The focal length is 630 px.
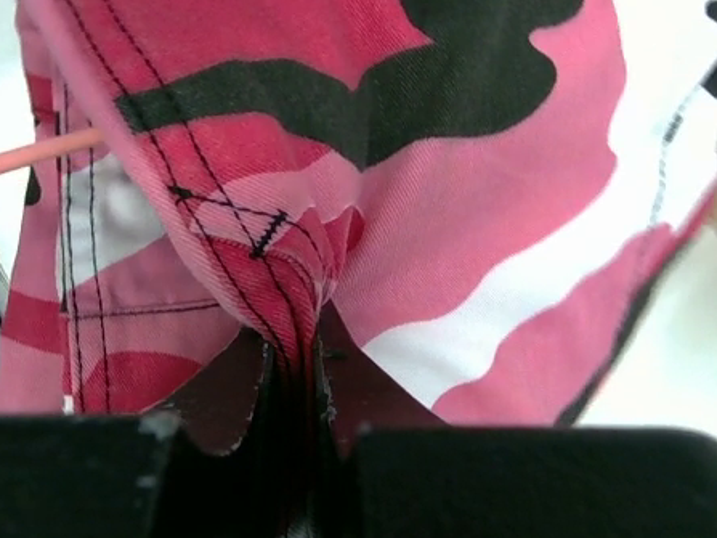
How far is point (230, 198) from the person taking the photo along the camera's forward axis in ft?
0.348

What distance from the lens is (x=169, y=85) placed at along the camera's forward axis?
108mm

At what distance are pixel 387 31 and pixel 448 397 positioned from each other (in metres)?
0.085

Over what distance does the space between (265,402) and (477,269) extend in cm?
8.0

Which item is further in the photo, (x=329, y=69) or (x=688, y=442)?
(x=329, y=69)

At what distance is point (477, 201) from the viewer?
153mm

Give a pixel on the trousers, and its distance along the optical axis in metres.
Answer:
[432,63], 0.141 metres

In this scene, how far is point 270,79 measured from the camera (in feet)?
0.383

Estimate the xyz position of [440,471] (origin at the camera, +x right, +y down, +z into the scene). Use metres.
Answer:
(0.004, 0.011, 0.034)

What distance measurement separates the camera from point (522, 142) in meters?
0.155

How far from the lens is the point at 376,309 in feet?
0.461

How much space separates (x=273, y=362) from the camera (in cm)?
10.7

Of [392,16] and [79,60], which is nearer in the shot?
[79,60]

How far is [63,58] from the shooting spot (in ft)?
0.349

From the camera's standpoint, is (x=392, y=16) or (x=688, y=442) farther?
(x=392, y=16)

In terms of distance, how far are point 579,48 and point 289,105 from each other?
0.086 metres

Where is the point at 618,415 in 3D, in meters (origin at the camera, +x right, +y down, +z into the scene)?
(0.118, 0.066, 0.300)
